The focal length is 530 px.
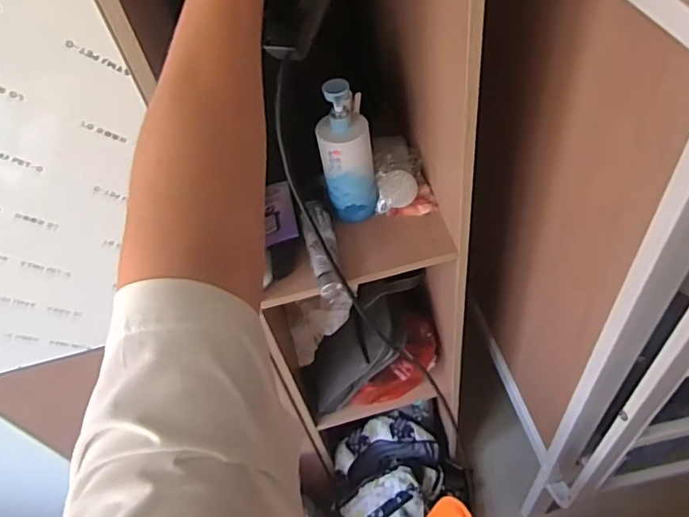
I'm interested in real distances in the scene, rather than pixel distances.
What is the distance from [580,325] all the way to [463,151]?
0.40 meters

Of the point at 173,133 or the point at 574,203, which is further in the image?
the point at 574,203

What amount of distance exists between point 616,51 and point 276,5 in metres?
0.41

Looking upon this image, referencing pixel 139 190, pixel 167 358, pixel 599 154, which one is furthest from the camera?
pixel 599 154

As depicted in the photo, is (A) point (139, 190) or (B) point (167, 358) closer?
(B) point (167, 358)

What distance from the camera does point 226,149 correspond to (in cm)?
28.9

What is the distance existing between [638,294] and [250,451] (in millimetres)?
566

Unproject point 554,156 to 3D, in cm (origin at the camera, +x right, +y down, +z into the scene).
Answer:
(32.9, -15.9, 80.1)

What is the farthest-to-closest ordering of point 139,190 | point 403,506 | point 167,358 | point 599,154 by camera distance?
point 403,506 → point 599,154 → point 139,190 → point 167,358

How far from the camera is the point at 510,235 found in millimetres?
1089

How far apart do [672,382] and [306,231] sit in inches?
22.08

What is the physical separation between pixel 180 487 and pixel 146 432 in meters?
0.03

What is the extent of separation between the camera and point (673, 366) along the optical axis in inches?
25.14

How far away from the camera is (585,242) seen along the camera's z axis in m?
0.77

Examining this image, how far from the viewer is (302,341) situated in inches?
44.95

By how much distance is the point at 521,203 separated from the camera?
0.98 meters

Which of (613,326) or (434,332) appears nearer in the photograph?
(613,326)

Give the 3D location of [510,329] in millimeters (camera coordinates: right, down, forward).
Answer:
(409, 174, 1266)

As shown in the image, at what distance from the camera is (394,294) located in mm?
1077

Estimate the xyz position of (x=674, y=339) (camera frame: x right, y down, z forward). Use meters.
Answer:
(0.389, 0.096, 0.595)

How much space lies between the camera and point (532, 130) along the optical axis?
0.85 metres

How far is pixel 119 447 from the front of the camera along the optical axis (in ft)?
0.76

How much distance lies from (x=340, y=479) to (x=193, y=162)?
51.76 inches
